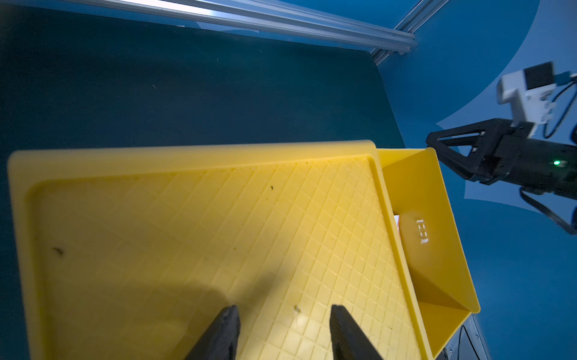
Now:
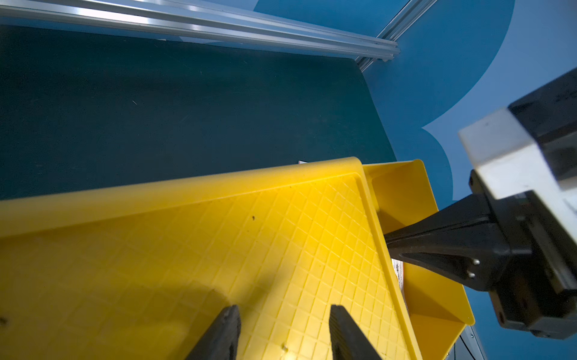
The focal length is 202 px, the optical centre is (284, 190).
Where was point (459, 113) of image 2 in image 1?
[476, 110]
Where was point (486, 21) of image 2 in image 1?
[511, 13]
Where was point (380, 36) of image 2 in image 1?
[398, 28]
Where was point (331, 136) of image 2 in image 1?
[342, 128]
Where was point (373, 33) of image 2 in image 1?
[391, 25]
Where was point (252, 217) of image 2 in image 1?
[271, 187]
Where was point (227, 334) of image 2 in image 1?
on the gripper
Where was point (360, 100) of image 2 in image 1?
[373, 93]
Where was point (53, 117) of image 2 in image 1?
[78, 96]
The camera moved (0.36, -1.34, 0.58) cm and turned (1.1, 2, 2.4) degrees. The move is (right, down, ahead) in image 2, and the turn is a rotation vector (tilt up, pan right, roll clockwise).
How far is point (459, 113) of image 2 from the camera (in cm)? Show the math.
Same point in image 1: (476, 110)
Lens distortion: small
Without the rotation = (476, 110) rotated by (-1.1, -2, -2.4) degrees = (458, 109)
Shift in y = 109 − 113 = -4 px, too small to triangulate
Estimated depth ≈ 49.4 cm
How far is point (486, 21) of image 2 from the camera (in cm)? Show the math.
Same point in image 1: (511, 13)
Lens distortion: small, but non-square pixels can throw off triangulation
Estimated depth ≈ 42.4 cm
